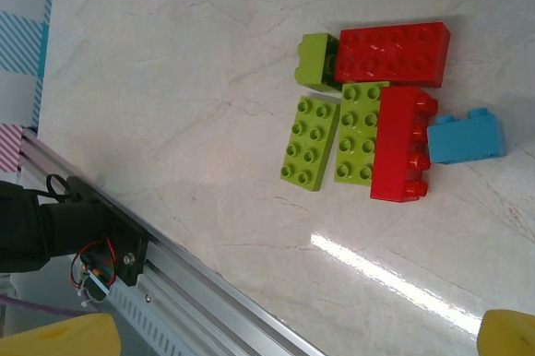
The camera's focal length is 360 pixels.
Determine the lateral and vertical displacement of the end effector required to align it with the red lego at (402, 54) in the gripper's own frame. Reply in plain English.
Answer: The lateral and vertical move bringing the gripper in line with the red lego at (402, 54) is 0.062 m right and 0.053 m up.
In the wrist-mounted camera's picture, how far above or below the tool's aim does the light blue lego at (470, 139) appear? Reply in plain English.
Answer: In the wrist view, the vertical jog that puts the tool tip in line with the light blue lego at (470, 139) is 0.018 m up.
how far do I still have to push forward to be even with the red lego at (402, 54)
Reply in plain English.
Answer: For the fingertips to be even with the red lego at (402, 54), the arm must advance 0.153 m.
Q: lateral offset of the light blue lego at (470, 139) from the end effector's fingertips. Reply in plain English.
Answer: Measured sideways from the fingers, the position of the light blue lego at (470, 139) is 0.086 m right.
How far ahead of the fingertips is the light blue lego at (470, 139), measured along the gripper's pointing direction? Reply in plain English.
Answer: The along-axis distance from the fingertips to the light blue lego at (470, 139) works out to 0.103 m.
